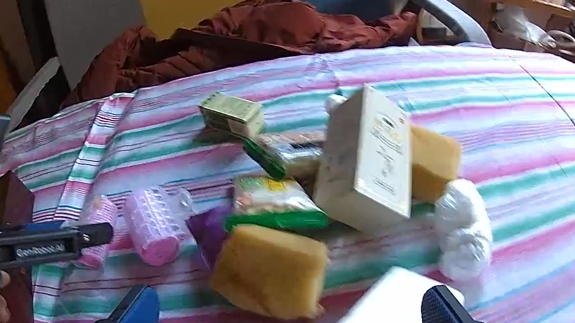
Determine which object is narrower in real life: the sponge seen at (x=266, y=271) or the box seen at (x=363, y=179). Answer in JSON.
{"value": "sponge"}

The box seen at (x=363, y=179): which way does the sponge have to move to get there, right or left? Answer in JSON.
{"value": "right"}

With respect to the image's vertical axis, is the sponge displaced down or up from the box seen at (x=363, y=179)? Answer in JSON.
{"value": "down"}

